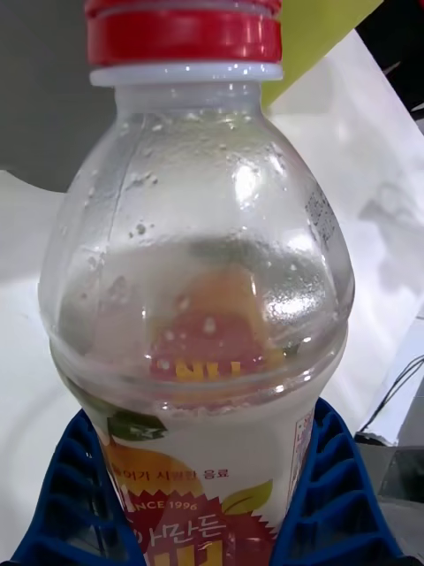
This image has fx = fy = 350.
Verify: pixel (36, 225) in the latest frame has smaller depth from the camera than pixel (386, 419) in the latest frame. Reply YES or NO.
YES
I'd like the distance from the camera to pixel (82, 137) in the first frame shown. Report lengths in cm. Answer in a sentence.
The depth at pixel (82, 137) in the first frame shown is 26.1 cm.
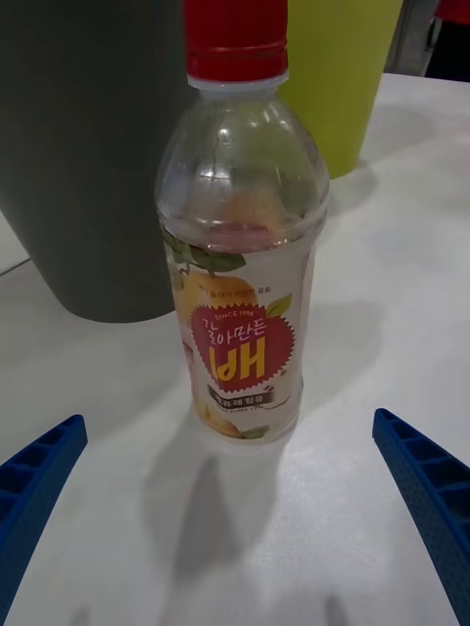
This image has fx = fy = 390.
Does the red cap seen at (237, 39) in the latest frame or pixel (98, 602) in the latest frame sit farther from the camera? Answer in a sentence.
Of the pair the red cap seen at (237, 39) in the latest frame and pixel (98, 602) in the latest frame, the one farther out is pixel (98, 602) in the latest frame.
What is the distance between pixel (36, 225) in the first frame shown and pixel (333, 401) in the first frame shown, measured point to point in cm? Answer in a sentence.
In the real scene, pixel (36, 225) in the first frame shown and pixel (333, 401) in the first frame shown are separated by 40.2 cm, point to point.
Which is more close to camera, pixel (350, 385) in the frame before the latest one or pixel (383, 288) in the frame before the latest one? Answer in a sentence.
Between pixel (350, 385) in the frame before the latest one and pixel (383, 288) in the frame before the latest one, the lens is nearest to pixel (350, 385) in the frame before the latest one.
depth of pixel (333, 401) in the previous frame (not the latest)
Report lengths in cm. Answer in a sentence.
The distance from the camera to pixel (333, 401) in the previous frame (not the latest) comes out to 44.7 cm.
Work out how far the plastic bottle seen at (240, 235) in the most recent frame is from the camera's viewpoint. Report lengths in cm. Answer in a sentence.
The plastic bottle seen at (240, 235) in the most recent frame is at a depth of 12.9 cm.
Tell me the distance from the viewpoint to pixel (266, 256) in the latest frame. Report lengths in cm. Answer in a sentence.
The z-distance from the camera to pixel (266, 256) in the latest frame is 13.5 cm.
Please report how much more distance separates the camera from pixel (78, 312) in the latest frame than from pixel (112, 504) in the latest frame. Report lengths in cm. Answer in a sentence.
The distance from the camera to pixel (78, 312) in the latest frame exceeds that to pixel (112, 504) in the latest frame by 10.3 cm.
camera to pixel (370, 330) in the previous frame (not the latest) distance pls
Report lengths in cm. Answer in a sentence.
Measured from the camera, pixel (370, 330) in the previous frame (not the latest) is 52.2 cm away.
